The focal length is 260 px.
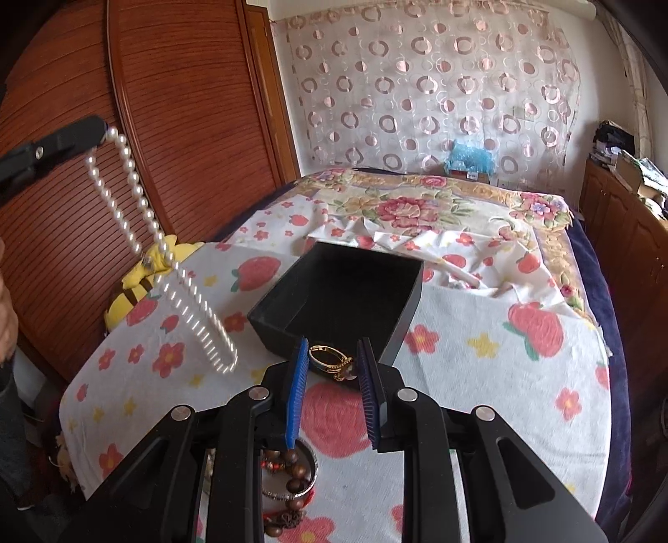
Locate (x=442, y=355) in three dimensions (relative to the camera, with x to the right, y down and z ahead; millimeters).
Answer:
(104, 70, 222)

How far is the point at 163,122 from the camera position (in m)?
0.658

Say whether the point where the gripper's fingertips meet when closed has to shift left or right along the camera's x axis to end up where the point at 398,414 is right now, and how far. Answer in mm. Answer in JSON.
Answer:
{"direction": "right", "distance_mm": 20}

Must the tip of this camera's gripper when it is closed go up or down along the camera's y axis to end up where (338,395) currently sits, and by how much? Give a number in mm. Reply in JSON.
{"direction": "down", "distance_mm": 64}

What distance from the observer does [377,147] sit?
1.853m

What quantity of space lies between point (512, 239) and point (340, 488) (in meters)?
0.951

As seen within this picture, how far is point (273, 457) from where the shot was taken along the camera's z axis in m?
0.160

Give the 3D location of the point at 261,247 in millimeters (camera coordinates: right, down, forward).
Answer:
(-243, -116, 849)

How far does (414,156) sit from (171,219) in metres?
1.734

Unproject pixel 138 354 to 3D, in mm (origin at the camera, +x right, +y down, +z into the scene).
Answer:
(-277, 104, 279)

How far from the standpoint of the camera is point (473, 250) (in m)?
0.743

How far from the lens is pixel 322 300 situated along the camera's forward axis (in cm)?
30.0

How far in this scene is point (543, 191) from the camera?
1.353m

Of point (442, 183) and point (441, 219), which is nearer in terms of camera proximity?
point (441, 219)

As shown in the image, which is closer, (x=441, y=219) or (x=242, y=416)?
(x=242, y=416)

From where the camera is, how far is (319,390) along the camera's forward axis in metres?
0.219

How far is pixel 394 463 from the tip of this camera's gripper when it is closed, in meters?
0.117

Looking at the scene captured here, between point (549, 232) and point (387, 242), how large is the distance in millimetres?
713

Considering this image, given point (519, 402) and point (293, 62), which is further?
point (293, 62)

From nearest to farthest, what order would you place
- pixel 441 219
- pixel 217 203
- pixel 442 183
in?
pixel 441 219 < pixel 217 203 < pixel 442 183

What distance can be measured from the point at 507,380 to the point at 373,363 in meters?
0.180

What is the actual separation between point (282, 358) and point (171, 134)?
0.963 m

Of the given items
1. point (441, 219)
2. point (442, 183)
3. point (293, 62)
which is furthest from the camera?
point (293, 62)

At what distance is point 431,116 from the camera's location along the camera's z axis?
1.497 meters

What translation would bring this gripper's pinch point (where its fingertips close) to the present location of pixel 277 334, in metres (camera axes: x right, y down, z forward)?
(-0.048, 0.008, 0.083)

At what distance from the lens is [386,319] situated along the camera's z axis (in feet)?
0.843

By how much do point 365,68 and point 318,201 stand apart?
1315 millimetres
